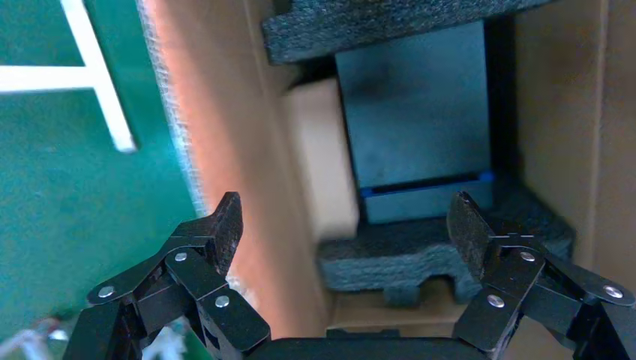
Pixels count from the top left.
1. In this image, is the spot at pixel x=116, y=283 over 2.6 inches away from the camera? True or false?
true
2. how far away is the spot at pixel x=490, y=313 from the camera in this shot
3.2 inches
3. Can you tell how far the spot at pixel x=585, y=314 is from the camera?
3.7 inches
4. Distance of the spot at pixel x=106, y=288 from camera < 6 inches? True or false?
true
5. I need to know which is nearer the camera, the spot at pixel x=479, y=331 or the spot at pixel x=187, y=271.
the spot at pixel x=479, y=331
